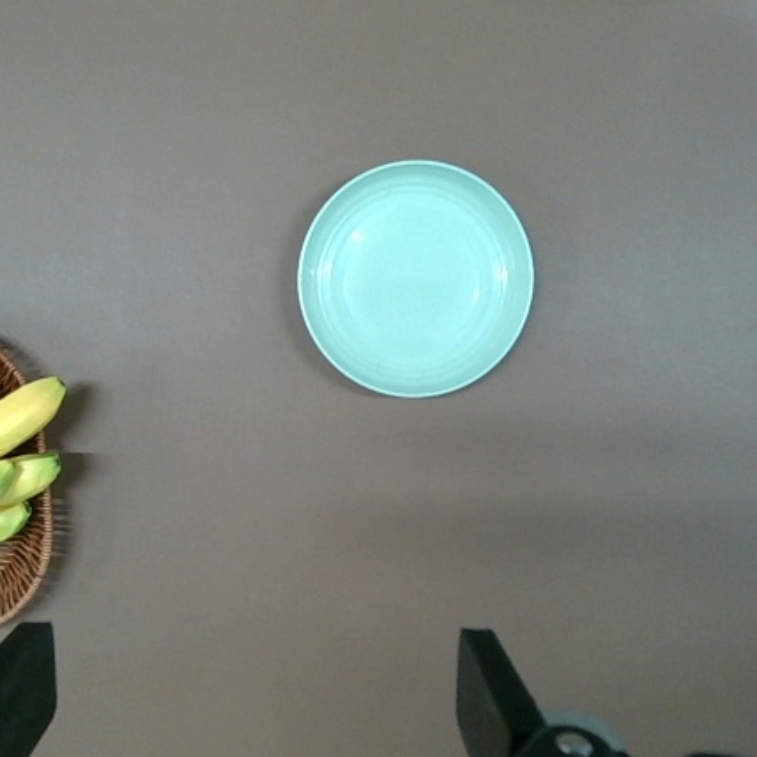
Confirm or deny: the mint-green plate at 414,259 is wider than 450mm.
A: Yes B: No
B
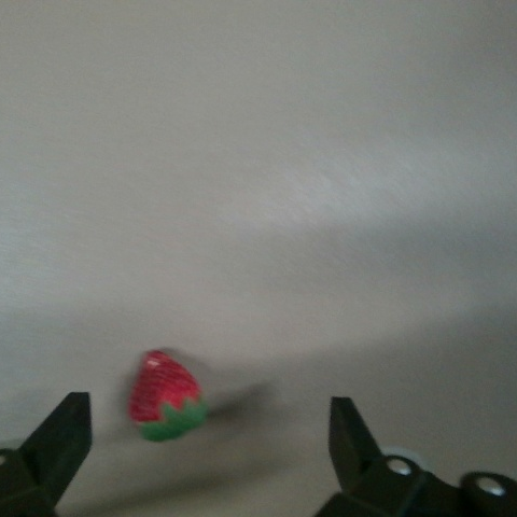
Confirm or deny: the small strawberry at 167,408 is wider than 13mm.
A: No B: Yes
B
